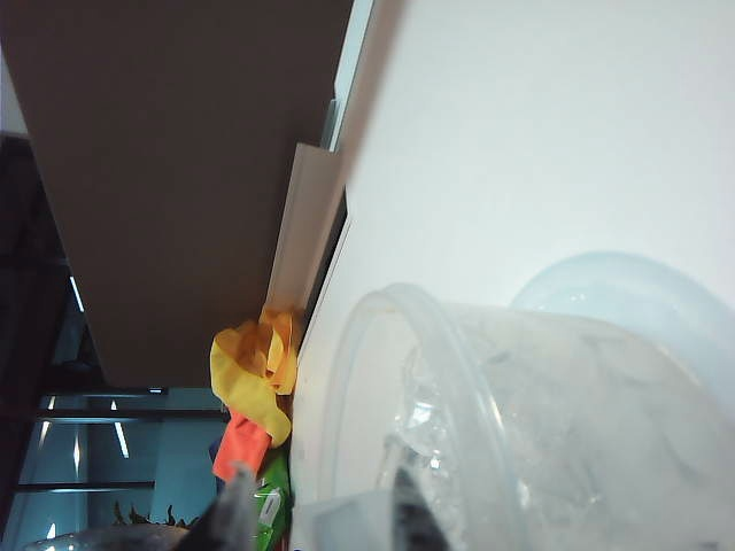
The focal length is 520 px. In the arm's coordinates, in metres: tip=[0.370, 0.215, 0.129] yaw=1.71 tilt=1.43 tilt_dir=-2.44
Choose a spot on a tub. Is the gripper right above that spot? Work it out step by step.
Tub: pixel (482, 402)
Spot straight below the gripper: (578, 488)
Gap right in the picture ~ 0.011 m (measured in the arm's xy plane; from this camera angle, the point appears left of the landing spot)
Gap up in the picture ~ 0.014 m
Picture right, in the arm's axes = (cos(yaw), sin(yaw)) = (cos(1.71), sin(1.71)) = (-0.139, 0.990)
Picture up, in the arm's axes = (-sin(yaw), cos(yaw)) = (-0.990, -0.139)
Move = gap right * picture right + gap up * picture up = 0.011 * (-0.139, 0.990) + 0.014 * (-0.990, -0.139) = (-0.015, 0.009) m
New position = tip + move = (0.370, 0.215) + (-0.015, 0.009) = (0.355, 0.224) m
Distance to move = sqrt((-0.015)**2 + 0.009**2) = 0.017 m
Lined up (within 0.02 m)? 0.017 < 0.02, so yes
